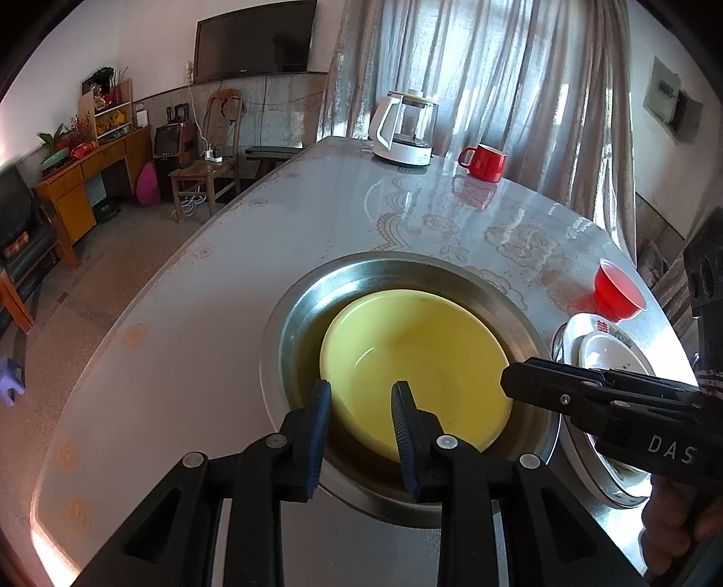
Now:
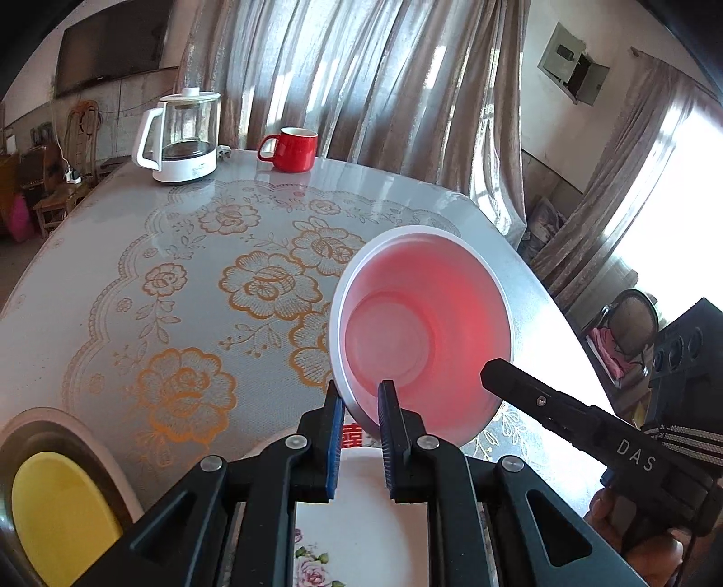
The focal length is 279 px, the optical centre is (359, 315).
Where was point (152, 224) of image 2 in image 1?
[402, 186]
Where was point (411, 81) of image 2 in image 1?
[542, 116]
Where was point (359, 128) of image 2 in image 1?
hidden
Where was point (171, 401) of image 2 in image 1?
hidden
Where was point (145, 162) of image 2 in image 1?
[380, 140]
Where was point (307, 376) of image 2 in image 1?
[558, 305]
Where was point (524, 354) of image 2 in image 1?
[654, 339]
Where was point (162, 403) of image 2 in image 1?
hidden
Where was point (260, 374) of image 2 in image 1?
[534, 296]
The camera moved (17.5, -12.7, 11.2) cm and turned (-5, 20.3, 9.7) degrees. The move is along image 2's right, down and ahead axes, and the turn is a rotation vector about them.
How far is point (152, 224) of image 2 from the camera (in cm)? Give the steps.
In image 1: (402, 186)
Lens distortion: too large to triangulate
Estimated depth ≈ 30.2 cm
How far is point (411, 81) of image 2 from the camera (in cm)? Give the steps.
In image 1: (542, 116)
Lens distortion: too large to triangulate
Estimated depth ≈ 115.5 cm
